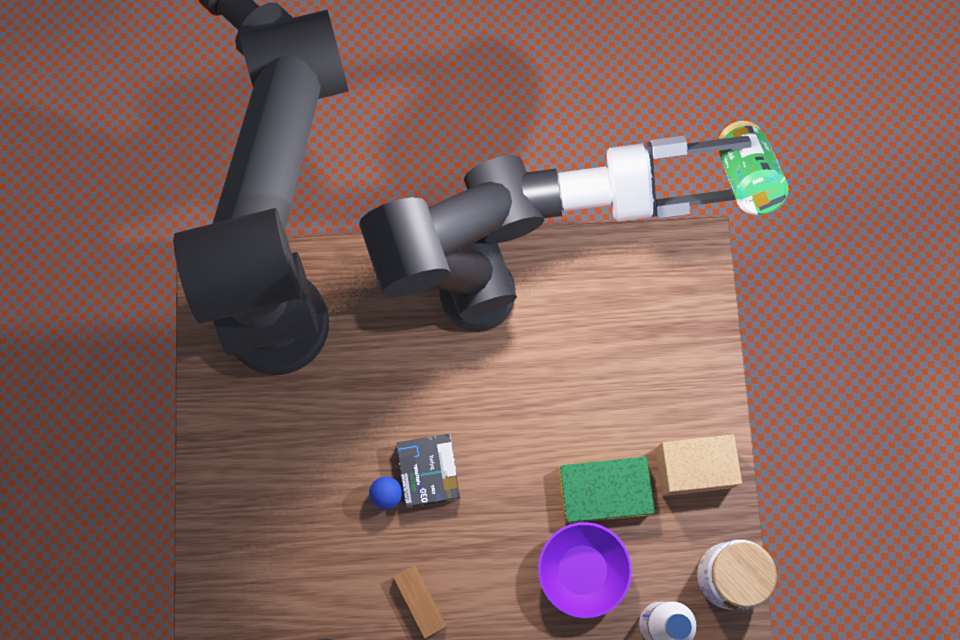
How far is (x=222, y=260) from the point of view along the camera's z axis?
1.287 meters

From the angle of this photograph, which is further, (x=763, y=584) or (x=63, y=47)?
(x=63, y=47)

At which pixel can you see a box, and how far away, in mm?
[698, 465], 1502 mm

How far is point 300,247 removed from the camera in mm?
1631

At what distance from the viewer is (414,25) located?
2.408 metres

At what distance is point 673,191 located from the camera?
2329mm

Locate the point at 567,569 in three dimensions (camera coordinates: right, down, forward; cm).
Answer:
(11.4, 32.4, 152.9)

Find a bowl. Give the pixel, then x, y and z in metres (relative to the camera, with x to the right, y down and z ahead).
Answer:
[585,570], at (0.137, 0.325, 1.529)

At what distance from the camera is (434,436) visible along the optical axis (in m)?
1.546

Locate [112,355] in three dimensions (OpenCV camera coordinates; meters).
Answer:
(-0.701, 0.068, 2.246)

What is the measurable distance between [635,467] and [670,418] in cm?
9.2

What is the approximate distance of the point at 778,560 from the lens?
2.165m

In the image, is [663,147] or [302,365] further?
[302,365]

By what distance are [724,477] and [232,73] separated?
1388mm

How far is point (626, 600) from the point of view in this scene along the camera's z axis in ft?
5.001

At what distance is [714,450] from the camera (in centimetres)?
150.6

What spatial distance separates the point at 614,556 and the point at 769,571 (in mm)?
198

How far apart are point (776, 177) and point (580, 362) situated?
1.230 ft

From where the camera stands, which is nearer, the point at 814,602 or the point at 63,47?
the point at 814,602
